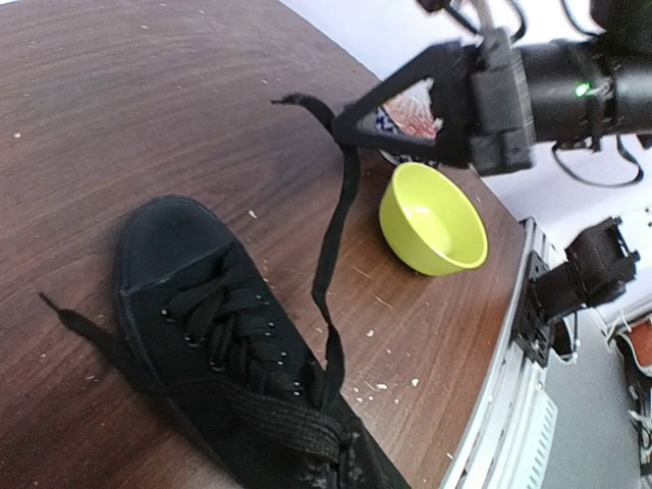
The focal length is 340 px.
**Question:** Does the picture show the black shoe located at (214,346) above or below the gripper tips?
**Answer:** Above.

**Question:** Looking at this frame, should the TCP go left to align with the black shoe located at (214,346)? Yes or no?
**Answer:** Yes.

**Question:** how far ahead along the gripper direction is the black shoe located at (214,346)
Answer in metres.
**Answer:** Roughly 0.052 m.

